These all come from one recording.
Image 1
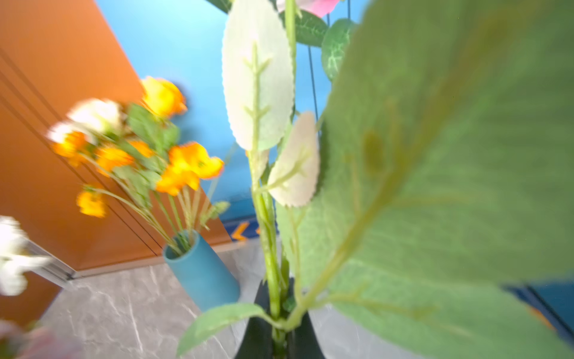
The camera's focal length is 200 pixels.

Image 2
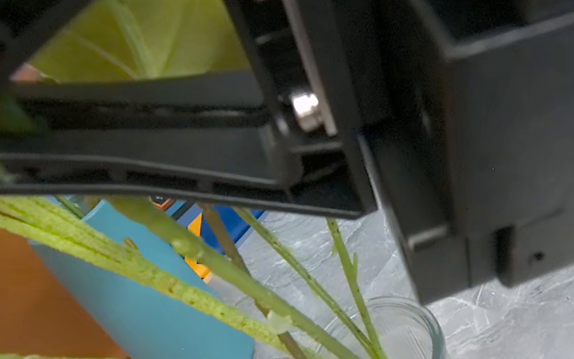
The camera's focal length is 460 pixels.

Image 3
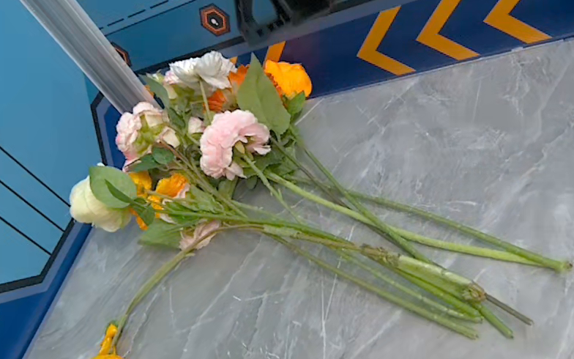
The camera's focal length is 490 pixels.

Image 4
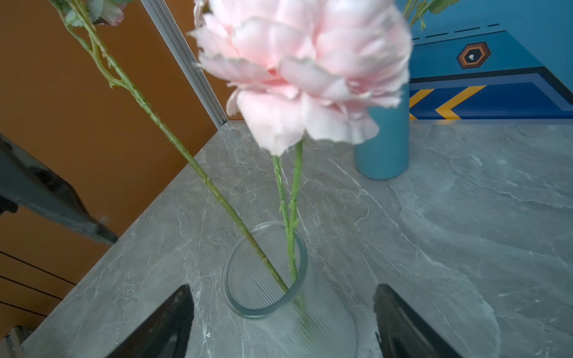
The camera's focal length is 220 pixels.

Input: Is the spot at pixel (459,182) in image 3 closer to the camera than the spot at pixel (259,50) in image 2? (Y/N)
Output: N
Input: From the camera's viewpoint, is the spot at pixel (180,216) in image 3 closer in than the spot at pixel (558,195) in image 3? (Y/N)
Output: N
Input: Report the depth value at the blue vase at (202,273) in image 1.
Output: 404 mm
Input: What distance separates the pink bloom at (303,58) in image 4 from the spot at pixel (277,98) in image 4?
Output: 17 mm
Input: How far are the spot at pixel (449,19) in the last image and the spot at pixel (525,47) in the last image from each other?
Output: 128 mm
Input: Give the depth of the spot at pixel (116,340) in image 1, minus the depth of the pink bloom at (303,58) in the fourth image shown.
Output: 444 mm
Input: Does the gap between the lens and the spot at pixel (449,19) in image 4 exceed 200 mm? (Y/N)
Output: Y
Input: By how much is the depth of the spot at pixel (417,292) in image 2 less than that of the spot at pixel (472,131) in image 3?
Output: 420 mm
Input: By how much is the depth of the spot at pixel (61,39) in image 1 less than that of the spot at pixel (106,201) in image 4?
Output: 253 mm
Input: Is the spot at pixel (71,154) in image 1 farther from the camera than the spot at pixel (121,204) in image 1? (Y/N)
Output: N
